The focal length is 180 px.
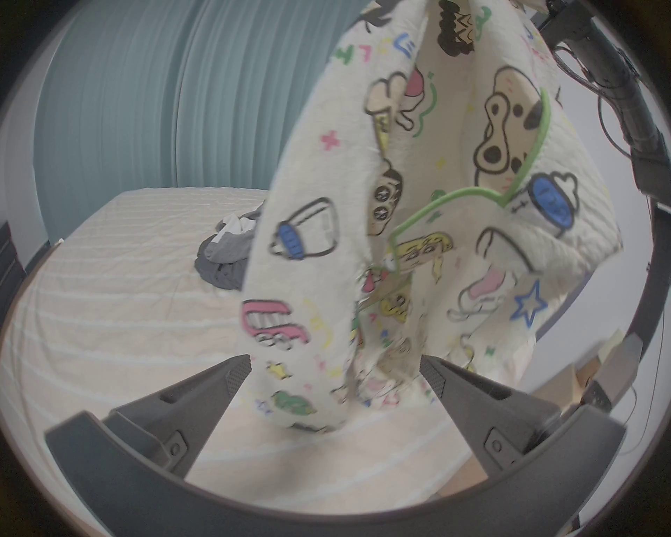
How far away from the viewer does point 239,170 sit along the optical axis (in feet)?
3.798

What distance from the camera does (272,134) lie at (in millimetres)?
1104

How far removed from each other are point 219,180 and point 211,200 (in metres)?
0.531

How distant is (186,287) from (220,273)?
0.093 metres

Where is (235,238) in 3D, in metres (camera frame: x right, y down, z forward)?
(-0.231, -0.068, 0.386)

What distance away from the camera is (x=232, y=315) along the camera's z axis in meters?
0.328

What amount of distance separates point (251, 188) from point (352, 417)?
4.973 feet

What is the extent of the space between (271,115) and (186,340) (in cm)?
144.6

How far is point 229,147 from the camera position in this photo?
1023 mm

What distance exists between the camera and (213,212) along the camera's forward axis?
0.677 metres

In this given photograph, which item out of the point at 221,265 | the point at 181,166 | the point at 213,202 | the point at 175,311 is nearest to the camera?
the point at 175,311

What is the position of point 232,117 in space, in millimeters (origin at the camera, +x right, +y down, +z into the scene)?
(-703, -1031, 905)

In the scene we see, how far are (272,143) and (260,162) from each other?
0.167m

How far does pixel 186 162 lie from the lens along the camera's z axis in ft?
3.066

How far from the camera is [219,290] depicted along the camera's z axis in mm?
367

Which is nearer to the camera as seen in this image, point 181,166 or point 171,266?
point 171,266

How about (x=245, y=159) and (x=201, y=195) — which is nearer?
(x=201, y=195)

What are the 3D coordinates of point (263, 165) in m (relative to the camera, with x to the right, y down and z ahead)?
(-0.547, -0.784, 1.216)

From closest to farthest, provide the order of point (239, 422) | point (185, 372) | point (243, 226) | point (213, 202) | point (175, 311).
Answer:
point (239, 422), point (185, 372), point (175, 311), point (243, 226), point (213, 202)

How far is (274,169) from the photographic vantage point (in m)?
1.275

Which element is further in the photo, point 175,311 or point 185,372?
point 175,311

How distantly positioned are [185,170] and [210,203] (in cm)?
65.3

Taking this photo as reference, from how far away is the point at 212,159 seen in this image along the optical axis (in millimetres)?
1021
